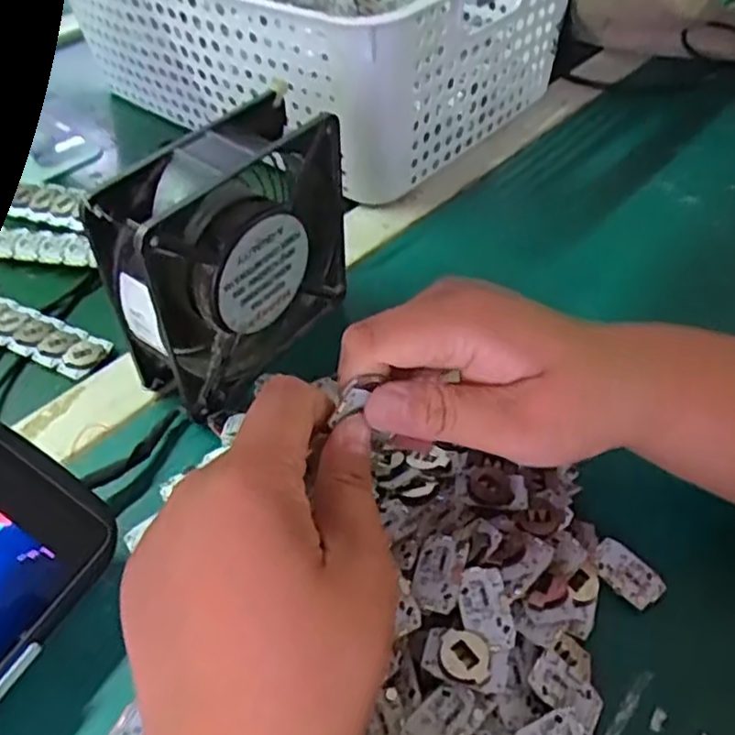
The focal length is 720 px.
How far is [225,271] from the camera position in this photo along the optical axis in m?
0.32

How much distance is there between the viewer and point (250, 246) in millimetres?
329

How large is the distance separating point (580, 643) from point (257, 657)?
0.16 m

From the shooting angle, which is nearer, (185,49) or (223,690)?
(223,690)

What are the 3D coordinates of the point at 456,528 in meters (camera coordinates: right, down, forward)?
(0.036, 0.064, 0.286)

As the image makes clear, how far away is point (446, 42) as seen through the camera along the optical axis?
0.45 metres

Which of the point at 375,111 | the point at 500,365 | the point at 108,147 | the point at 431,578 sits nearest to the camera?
the point at 500,365

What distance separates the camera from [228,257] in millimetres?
321

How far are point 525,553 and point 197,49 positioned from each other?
39.4cm

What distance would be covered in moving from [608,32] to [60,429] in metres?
0.57

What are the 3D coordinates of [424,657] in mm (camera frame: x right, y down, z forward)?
(20, 103, 256)

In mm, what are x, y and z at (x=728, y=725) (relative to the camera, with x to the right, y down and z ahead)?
(134, 133, 266)

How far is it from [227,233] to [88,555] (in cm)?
14.8

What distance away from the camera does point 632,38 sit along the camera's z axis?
24.90 inches

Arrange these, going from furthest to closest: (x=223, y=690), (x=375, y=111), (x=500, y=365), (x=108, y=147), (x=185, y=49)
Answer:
(x=108, y=147)
(x=185, y=49)
(x=375, y=111)
(x=500, y=365)
(x=223, y=690)

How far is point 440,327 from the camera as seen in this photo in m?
0.23

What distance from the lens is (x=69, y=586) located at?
0.905 ft

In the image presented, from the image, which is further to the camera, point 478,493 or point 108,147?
point 108,147

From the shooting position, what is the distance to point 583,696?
264mm

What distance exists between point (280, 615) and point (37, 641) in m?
0.14

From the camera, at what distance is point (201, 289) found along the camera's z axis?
32.4 cm

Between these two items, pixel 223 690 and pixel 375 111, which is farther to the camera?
pixel 375 111

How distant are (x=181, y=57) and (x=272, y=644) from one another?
1.471 ft
